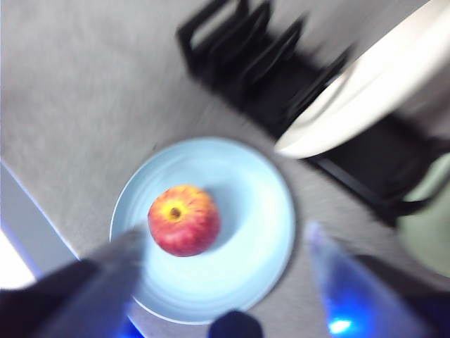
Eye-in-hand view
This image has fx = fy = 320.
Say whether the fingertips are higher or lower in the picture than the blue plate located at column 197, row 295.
The fingertips are higher in the picture.
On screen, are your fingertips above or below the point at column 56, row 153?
In the image, the fingertips are below the point at column 56, row 153.
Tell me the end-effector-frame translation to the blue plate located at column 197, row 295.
Shift 3.4 cm left, 17.5 cm down and 15.0 cm forward.
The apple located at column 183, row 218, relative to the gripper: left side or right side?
The apple located at column 183, row 218? left.
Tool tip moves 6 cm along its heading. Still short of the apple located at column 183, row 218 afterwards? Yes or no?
yes
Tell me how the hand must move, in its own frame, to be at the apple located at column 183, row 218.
In the gripper's frame, the offset from the fingertips to the apple located at column 183, row 218 is 4.4 cm left, 8.3 cm down and 15.0 cm forward.
